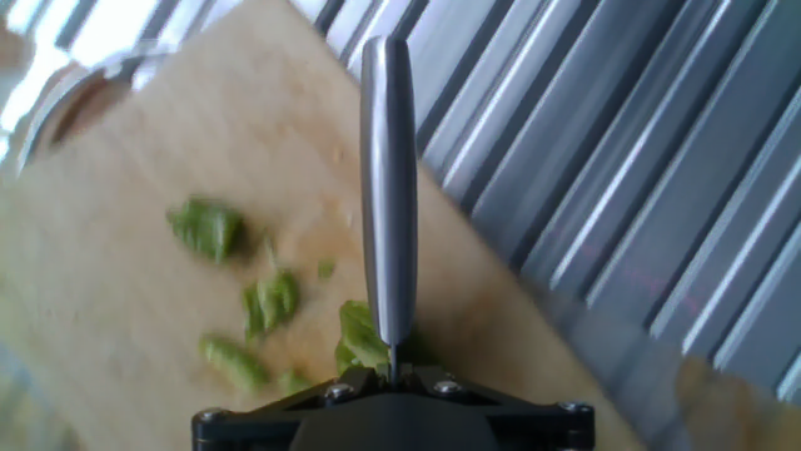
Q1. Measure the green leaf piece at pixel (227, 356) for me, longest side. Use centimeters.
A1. 3.9

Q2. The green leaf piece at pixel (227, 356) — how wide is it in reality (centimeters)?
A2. 1.7

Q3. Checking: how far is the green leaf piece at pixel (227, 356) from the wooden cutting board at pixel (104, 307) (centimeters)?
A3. 6.7

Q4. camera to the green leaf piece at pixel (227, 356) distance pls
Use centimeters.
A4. 28.8

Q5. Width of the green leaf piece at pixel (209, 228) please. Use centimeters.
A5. 3.4

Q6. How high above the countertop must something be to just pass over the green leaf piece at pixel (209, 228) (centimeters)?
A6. 3.3

